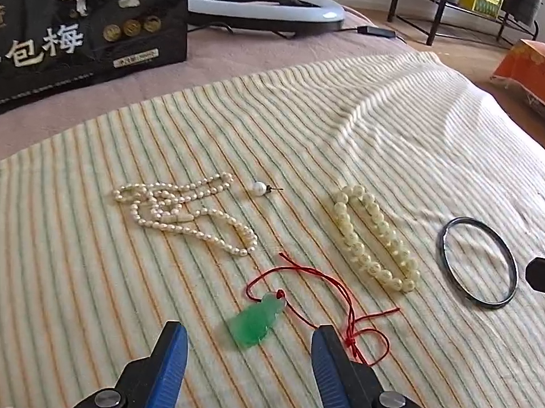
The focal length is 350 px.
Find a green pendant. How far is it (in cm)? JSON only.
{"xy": [256, 324], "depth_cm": 16.4}
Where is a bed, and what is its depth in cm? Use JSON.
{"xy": [499, 158], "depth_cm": 27.5}
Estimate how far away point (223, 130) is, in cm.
24.8
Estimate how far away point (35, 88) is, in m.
0.27
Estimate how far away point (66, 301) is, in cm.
16.2
